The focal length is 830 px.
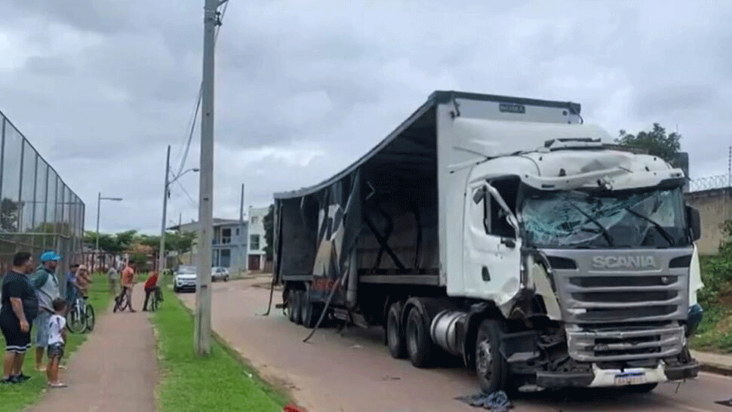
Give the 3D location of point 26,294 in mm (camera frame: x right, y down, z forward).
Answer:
(-4166, 1086, 10125)

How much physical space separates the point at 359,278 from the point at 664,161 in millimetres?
7388

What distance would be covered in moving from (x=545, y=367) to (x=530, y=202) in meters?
1.88

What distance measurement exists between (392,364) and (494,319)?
149 inches

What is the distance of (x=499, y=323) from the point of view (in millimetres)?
10008

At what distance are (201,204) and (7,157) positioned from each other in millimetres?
4379

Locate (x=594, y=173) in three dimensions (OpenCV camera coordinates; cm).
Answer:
(265, -38, 958)

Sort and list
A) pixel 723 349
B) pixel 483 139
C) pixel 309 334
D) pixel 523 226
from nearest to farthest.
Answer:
pixel 523 226
pixel 483 139
pixel 723 349
pixel 309 334

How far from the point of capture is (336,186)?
16.7 metres

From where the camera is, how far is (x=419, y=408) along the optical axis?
965 centimetres

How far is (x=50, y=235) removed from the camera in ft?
63.0

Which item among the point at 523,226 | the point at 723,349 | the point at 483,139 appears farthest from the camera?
the point at 723,349

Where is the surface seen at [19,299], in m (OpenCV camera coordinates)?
(-4.17, 1.12, 9.95)

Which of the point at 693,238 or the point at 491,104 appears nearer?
the point at 693,238

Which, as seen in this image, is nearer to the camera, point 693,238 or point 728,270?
point 693,238

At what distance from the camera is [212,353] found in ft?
43.0

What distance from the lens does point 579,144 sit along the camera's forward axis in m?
10.3

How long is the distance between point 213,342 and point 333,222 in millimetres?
3393

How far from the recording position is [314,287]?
18797 mm

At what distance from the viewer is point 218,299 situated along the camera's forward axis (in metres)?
36.6

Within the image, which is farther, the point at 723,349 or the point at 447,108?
the point at 723,349

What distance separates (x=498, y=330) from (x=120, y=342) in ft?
29.0

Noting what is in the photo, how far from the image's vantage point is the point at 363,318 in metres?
16.3
